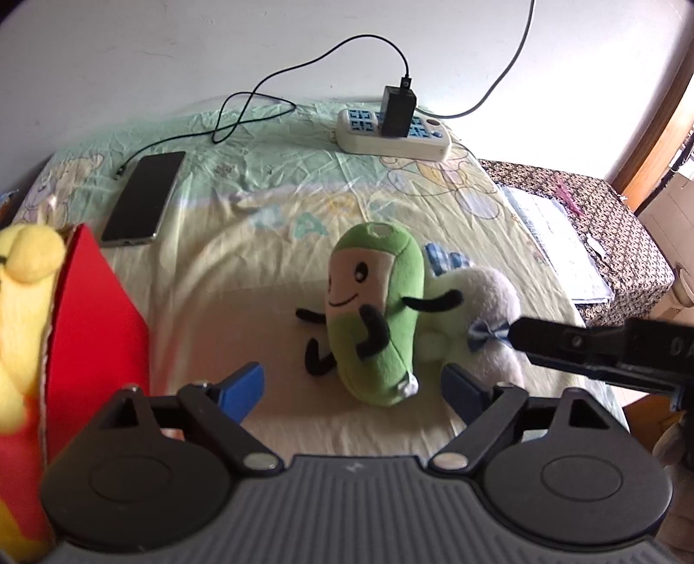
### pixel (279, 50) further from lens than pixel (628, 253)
no

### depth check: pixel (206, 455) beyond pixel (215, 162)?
no

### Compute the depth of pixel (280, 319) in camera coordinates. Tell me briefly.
Pixel (280, 319) lies at roughly 27 cm from the camera.

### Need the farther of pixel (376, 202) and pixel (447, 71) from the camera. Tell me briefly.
When pixel (376, 202) and pixel (447, 71) are compared by camera distance, the farther is pixel (447, 71).

